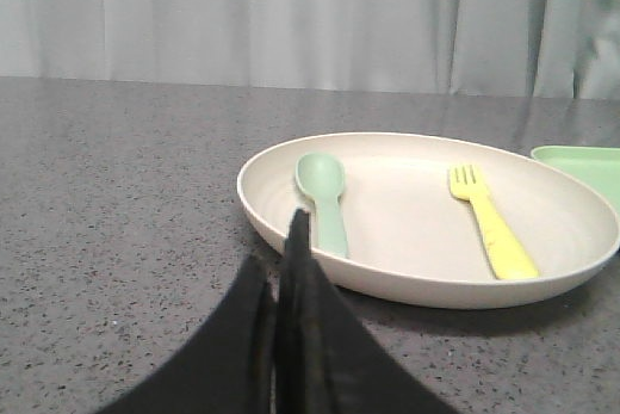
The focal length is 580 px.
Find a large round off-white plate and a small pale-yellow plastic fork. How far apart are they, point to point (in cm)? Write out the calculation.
Large round off-white plate: pixel (264, 202), depth ≈ 37.5 cm
Small pale-yellow plastic fork: pixel (491, 220), depth ≈ 35.9 cm
Gap in the image plane ≈ 14.0 cm
Depth gap = 37.5 − 35.9 = 1.6 cm
Total distance = √(gap in the image plane² + depth gap²) = √(14.0² + 1.6²) = 14.1 cm
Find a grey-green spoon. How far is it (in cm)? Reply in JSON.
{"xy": [322, 197], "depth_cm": 38.3}
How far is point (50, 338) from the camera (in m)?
0.259
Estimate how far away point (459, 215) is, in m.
0.390
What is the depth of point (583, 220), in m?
0.358
